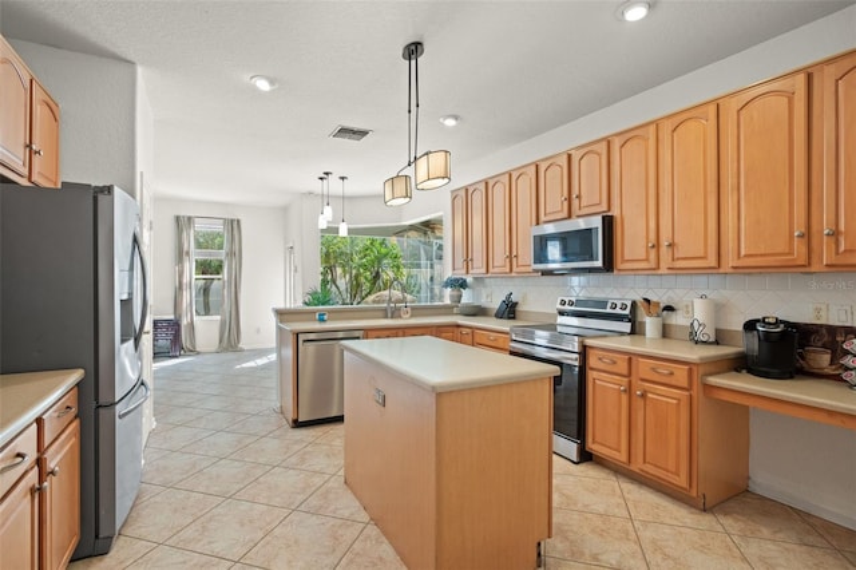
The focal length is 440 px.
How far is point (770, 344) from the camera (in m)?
2.273
